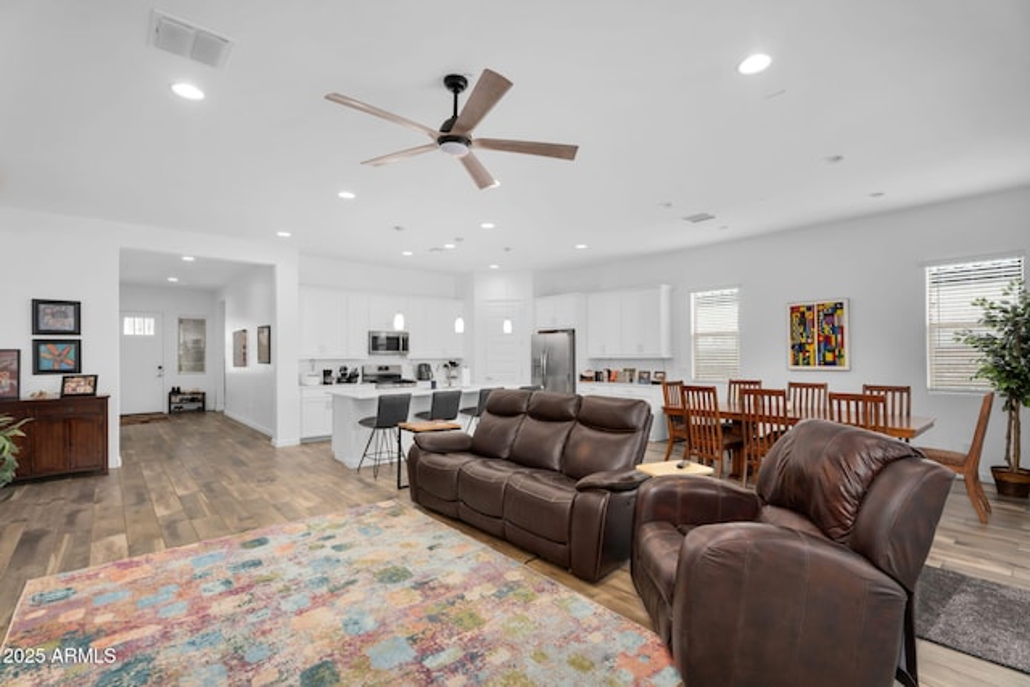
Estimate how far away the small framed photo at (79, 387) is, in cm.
550.8
